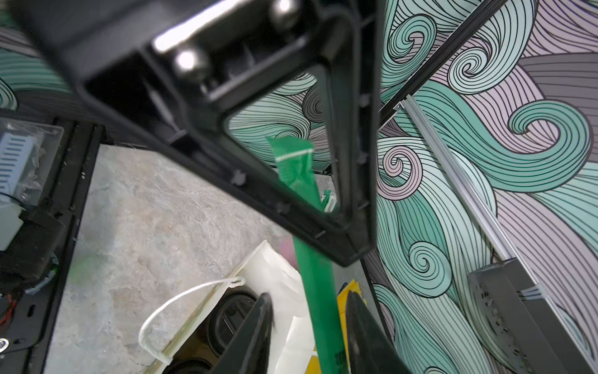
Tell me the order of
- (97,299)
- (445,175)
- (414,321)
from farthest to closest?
1. (414,321)
2. (445,175)
3. (97,299)

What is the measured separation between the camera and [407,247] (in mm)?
656

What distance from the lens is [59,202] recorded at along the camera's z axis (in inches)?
15.47

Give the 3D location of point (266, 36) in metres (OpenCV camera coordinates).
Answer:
(-0.009, -0.029, 0.044)

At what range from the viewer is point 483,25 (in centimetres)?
53.1

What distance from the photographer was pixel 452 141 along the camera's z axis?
0.57 m

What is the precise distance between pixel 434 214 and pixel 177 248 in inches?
26.09

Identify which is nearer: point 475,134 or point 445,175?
point 475,134

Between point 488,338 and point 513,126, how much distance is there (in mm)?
462

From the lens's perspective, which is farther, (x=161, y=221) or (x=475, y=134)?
(x=475, y=134)

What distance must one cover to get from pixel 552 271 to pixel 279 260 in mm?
541

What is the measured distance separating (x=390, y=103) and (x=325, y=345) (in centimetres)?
74.4

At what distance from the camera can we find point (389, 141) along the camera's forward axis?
728 millimetres

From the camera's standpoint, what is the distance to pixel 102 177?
45.0 centimetres

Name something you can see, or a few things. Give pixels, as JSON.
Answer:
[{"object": "green paper-wrapped straw", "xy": [315, 285]}]

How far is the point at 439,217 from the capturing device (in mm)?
590

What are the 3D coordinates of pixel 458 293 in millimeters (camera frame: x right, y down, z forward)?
(389, 265, 542)

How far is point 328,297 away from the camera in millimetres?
84
